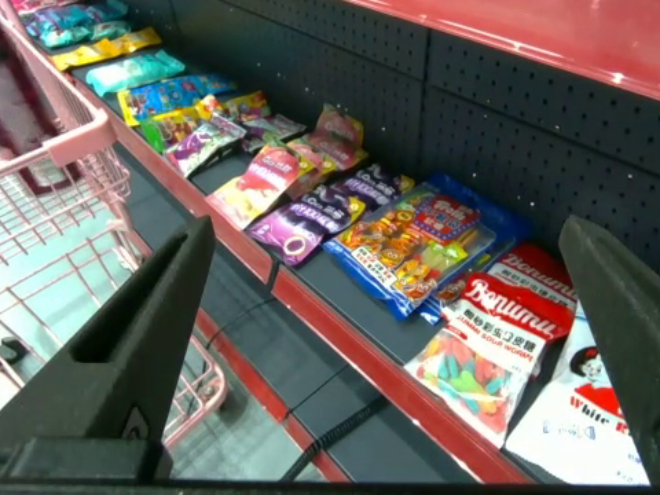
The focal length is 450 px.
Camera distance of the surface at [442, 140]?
roughly 69.0 cm
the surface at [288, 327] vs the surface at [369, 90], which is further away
the surface at [288, 327]
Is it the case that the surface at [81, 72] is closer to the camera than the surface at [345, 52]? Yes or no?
no
